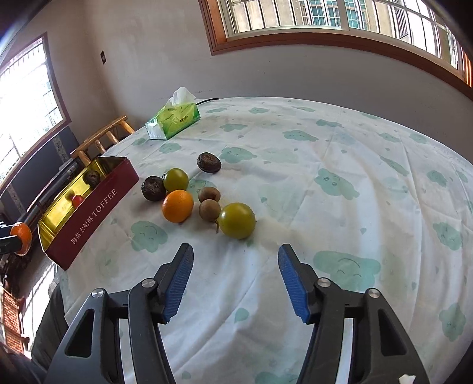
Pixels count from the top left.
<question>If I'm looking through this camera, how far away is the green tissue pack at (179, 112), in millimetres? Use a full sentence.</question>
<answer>The camera sees the green tissue pack at (179, 112) at a depth of 431 millimetres.</answer>
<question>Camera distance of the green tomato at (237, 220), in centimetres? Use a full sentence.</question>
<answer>The green tomato at (237, 220) is at a depth of 16.8 centimetres.</answer>
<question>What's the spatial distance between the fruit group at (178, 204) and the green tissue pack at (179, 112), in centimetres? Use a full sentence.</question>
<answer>The segment joining the fruit group at (178, 204) and the green tissue pack at (179, 112) has a length of 34.4 centimetres.</answer>
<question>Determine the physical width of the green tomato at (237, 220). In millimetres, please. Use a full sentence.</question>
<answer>The real-world width of the green tomato at (237, 220) is close to 35 millimetres.</answer>
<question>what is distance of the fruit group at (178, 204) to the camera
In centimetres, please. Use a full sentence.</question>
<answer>The camera sees the fruit group at (178, 204) at a depth of 20.1 centimetres.</answer>
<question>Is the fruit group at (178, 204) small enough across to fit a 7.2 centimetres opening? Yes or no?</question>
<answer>yes</answer>
